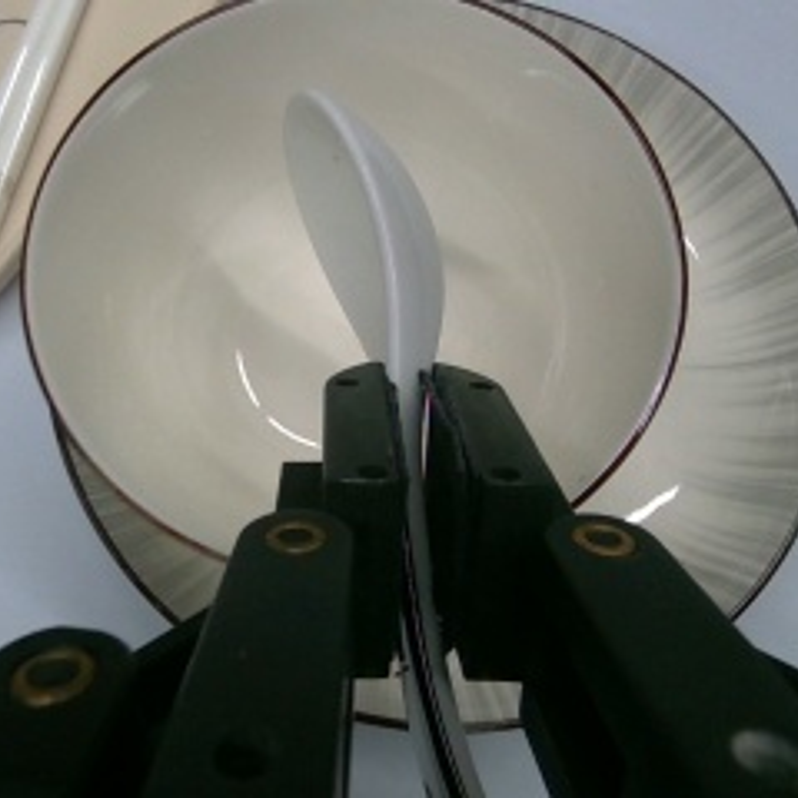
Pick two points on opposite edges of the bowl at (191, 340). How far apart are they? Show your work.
Physical size ≈ 11.4 cm
Opposite edges: (27, 313), (673, 205)
Size in the image = √((673 - 27)² + (313 - 205)²) = 655 px
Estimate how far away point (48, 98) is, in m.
0.21
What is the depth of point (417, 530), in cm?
9.6
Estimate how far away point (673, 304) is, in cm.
12.6
